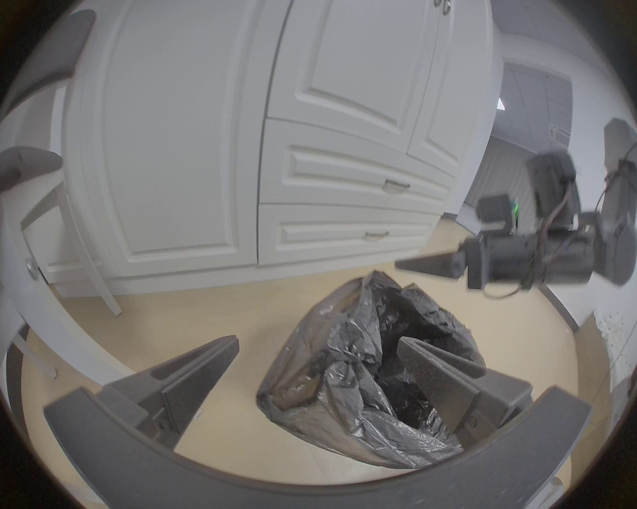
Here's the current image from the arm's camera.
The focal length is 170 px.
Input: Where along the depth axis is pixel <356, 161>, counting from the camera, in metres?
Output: 0.390 metres
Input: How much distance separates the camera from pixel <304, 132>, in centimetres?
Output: 30.7 centimetres
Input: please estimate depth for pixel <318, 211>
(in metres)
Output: 0.445 metres
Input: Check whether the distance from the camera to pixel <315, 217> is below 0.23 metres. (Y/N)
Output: N
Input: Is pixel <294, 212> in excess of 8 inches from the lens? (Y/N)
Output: Y
